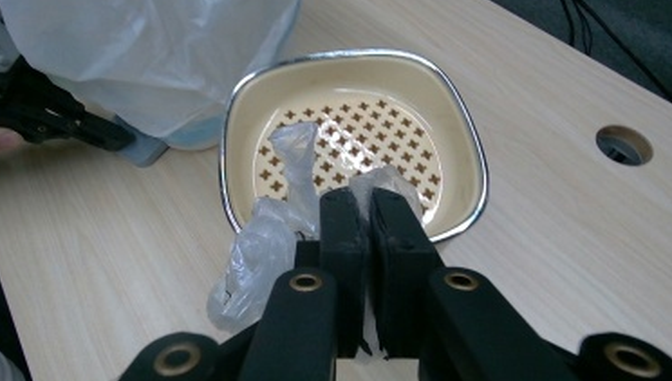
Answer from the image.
Give the depth of the spot at (450, 64) relative to the camera. In centimetres, please.
44.1 cm
Give the depth of the spot at (105, 371) relative to the camera. In centimetres, please.
27.8 cm
Give the depth of the spot at (616, 143) relative to the camera. In centimetres, please.
39.3 cm
Give the depth of the spot at (114, 8) relative to the camera. In centimetres, please.
22.9 cm
Give the depth of the spot at (508, 342) relative to the camera. In centimetres, please.
5.8 cm
Give the depth of the spot at (577, 107) relative to the camera. In centimetres, please.
40.7 cm
So how far away from us is the spot at (130, 94) in this picture in centimetres?
28.2 cm
